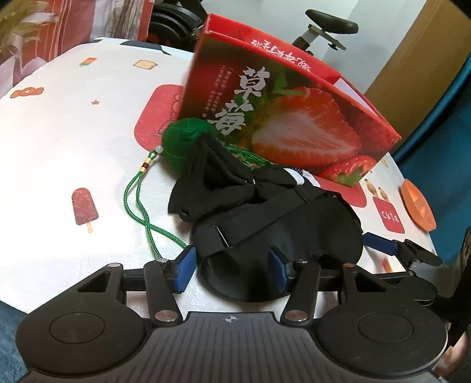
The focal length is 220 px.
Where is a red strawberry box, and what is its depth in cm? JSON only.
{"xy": [282, 117], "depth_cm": 22.9}
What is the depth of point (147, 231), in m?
0.165
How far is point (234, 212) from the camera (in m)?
0.167
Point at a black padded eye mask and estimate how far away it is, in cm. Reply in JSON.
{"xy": [282, 232], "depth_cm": 18.6}
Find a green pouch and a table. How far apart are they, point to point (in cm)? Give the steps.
Green pouch: at (185, 141), depth ≈ 17.8 cm
Table: at (73, 141), depth ≈ 18.4 cm
Offset across the image ≈ 13.0 cm
Depth offset = 18.4 - 17.8 = 0.6 cm
Total distance = √(offset across the image² + depth offset²) = √(13.0² + 0.6²) = 13.0 cm
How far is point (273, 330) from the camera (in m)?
0.052
